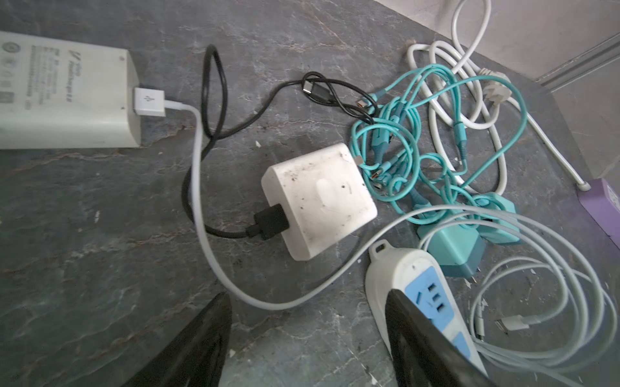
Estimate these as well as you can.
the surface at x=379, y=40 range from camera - 10.4 inches
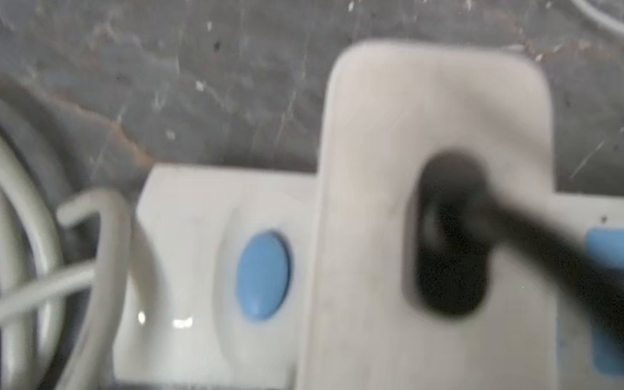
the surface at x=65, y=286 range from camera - 5.1 inches
